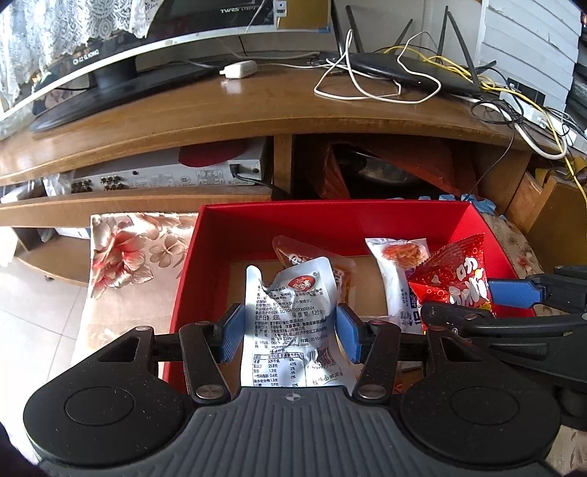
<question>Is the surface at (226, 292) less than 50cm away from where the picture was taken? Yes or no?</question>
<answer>yes</answer>
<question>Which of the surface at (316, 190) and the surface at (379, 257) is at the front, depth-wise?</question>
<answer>surface at (379, 257)</answer>
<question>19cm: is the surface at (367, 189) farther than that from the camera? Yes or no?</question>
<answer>yes</answer>
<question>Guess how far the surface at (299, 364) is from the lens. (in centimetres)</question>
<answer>12.9</answer>
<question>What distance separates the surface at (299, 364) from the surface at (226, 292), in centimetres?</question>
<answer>14.3</answer>
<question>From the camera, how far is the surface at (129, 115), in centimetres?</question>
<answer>28.9</answer>
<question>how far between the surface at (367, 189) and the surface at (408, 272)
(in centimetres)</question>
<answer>21.1</answer>
